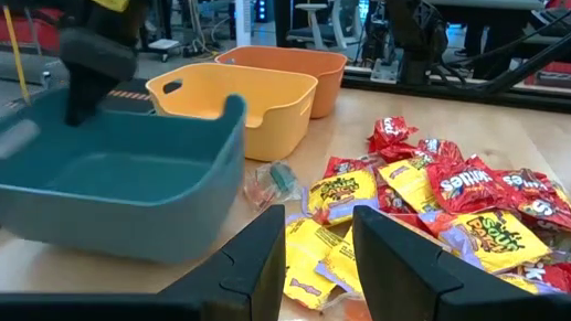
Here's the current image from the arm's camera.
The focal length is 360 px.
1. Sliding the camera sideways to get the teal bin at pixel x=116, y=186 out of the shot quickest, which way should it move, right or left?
right
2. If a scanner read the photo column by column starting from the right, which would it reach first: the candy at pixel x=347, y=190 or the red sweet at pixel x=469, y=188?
the red sweet
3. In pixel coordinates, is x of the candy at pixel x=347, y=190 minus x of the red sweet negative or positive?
negative
